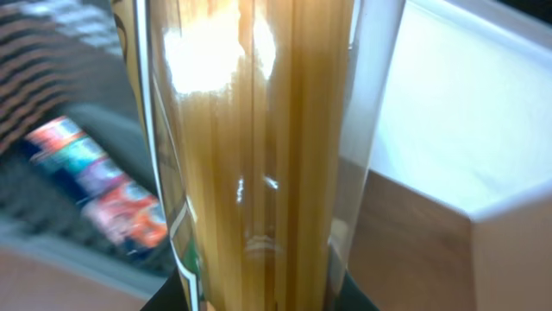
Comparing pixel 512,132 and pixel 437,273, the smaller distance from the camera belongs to pixel 512,132.
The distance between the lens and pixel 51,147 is 41.8 cm.
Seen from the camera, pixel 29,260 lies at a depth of 41.0 cm.
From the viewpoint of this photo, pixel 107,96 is 50.6 cm away.
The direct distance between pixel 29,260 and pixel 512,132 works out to 79.2 cm.
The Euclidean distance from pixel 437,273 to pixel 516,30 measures 45.7 cm.
